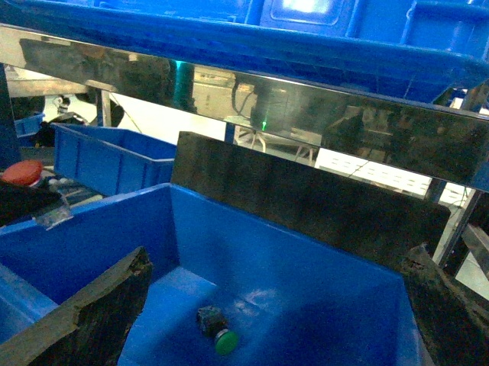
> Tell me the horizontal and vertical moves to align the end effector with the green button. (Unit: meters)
left: 0.046, then down: 0.350
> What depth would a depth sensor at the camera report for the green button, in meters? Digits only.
0.447
